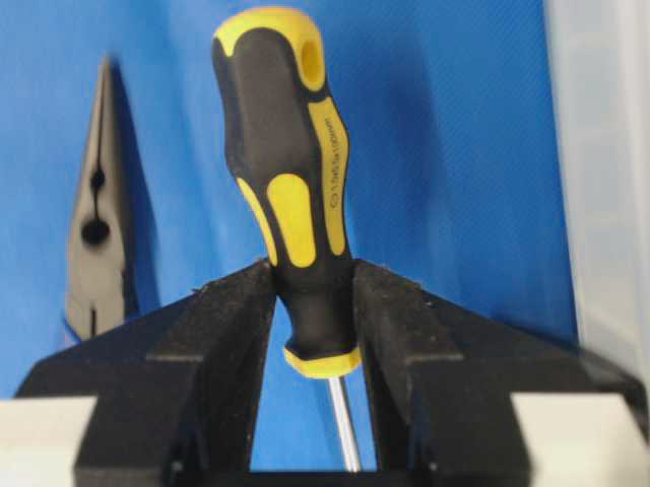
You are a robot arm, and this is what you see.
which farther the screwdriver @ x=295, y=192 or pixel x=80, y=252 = pixel x=80, y=252
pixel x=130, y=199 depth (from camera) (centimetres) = 20
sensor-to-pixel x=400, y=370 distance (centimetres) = 10
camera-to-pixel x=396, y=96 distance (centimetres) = 18
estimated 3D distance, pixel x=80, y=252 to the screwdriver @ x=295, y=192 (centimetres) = 9
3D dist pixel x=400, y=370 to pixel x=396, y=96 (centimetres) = 11
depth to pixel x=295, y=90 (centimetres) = 13
